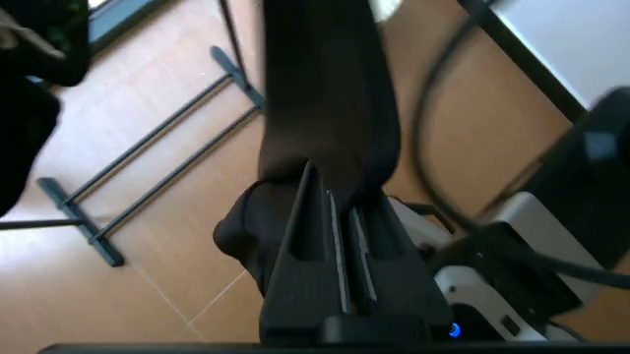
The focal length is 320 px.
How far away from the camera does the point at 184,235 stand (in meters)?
1.170

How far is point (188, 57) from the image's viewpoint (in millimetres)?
1188

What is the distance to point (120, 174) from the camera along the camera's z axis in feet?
3.760

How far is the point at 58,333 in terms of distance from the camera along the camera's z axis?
43.62 inches

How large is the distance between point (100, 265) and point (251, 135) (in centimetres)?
71.1

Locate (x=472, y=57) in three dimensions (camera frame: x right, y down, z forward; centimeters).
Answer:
(68.2, -52.0, 135.8)

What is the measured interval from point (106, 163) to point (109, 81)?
299 millimetres

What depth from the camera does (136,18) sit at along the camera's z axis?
1.141 m

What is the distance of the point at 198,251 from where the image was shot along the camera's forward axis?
117.3 cm

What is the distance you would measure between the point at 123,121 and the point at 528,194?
123.7 cm

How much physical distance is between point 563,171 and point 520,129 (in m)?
1.159

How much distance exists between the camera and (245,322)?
117.7 centimetres

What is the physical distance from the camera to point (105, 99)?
114.1cm

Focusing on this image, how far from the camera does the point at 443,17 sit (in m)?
1.368

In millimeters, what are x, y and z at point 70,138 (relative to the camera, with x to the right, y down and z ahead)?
(-856, -145, 1121)

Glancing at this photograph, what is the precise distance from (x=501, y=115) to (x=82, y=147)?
164.5cm

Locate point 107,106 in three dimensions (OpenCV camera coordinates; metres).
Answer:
(-0.735, -0.261, 1.141)

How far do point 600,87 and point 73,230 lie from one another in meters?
1.978
